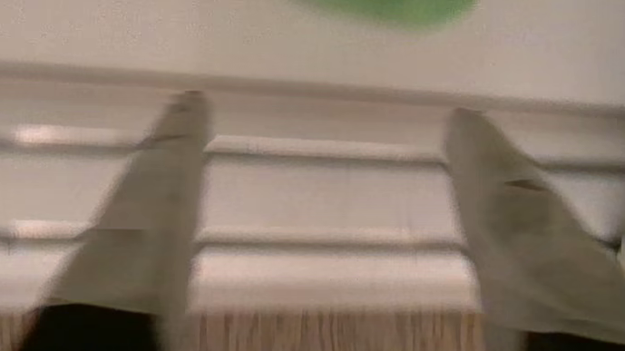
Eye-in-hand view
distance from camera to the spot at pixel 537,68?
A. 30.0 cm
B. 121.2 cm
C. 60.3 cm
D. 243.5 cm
A.
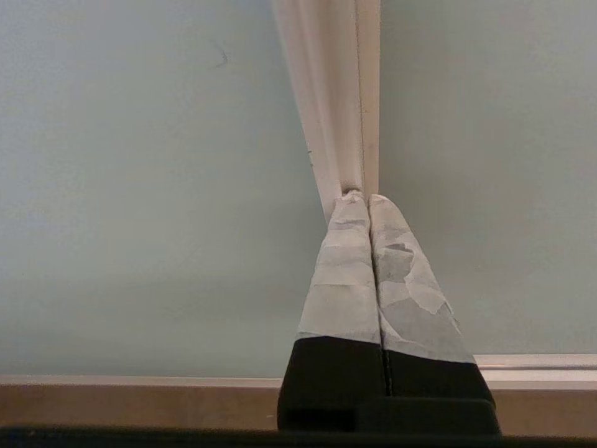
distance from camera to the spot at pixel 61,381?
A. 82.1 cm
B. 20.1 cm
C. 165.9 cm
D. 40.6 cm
A.
